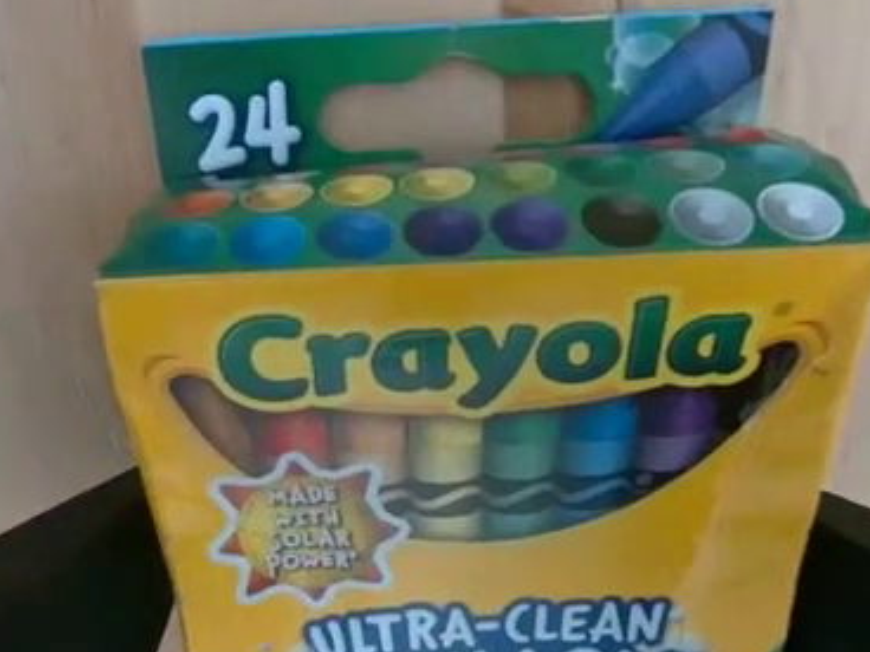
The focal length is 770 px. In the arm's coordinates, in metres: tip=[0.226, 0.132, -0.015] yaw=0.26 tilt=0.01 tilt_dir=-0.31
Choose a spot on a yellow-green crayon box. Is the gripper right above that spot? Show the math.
Yellow-green crayon box: at (481, 372)
Where the gripper would land: (460, 484)
Offset right in the image ≈ -0.003 m
Offset up in the image ≈ 0.031 m
Image right, in the arm's axes = (cos(yaw), sin(yaw)) = (cos(0.26), sin(0.26)) = (0.966, 0.257)
Image up, in the arm's axes = (-sin(yaw), cos(yaw)) = (-0.257, 0.966)
Move = offset right * image right + offset up * image up = -0.003 * (0.966, 0.257) + 0.031 * (-0.257, 0.966) = (-0.011, 0.029) m
Goal = tip + move = (0.226, 0.132) + (-0.011, 0.029) = (0.215, 0.161) m
Length of the move = sqrt((-0.011)^2 + 0.029^2) = 0.031 m
Lined up (within 0.02 m)? 0.031 >= 0.02, so no
